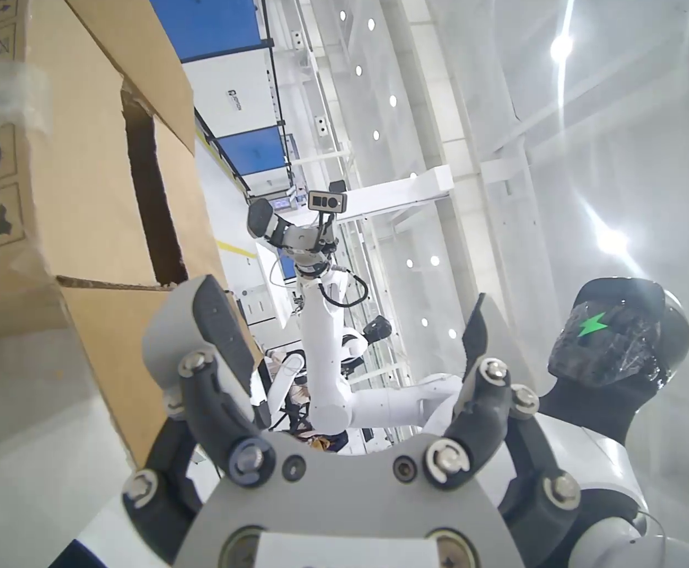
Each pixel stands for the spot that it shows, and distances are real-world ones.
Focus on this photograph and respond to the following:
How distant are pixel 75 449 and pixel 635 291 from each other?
78.4 cm

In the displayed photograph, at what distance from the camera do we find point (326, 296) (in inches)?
19.54

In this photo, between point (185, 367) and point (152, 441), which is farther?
point (152, 441)

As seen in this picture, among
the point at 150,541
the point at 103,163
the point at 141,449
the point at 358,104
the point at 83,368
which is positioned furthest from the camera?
the point at 358,104

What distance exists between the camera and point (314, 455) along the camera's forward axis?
0.06 m

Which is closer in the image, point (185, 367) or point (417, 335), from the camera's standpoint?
point (185, 367)

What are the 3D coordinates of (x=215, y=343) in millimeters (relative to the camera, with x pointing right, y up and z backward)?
(-42, -19, -85)

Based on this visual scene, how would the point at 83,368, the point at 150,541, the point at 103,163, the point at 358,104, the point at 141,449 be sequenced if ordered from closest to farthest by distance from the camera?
the point at 150,541 < the point at 141,449 < the point at 103,163 < the point at 83,368 < the point at 358,104

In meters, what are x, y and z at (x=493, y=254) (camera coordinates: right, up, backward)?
(2.302, 0.463, -4.005)

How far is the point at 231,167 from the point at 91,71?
4.67 metres

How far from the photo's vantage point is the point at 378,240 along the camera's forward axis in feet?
20.27

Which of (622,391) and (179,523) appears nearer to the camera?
(179,523)

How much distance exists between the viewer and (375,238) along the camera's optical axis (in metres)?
6.19

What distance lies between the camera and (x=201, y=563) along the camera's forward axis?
46 mm

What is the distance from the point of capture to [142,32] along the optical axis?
281 millimetres

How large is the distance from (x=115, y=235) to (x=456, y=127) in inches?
186.27

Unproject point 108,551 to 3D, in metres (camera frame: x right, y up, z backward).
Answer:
(-0.261, -0.296, -0.259)

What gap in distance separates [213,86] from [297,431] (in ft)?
12.00

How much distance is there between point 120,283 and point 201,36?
9.816ft

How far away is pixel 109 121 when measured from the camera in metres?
0.21

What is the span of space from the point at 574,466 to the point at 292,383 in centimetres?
206.3

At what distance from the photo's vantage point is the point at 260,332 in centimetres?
308.6

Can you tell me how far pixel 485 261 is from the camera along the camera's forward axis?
3.98 m
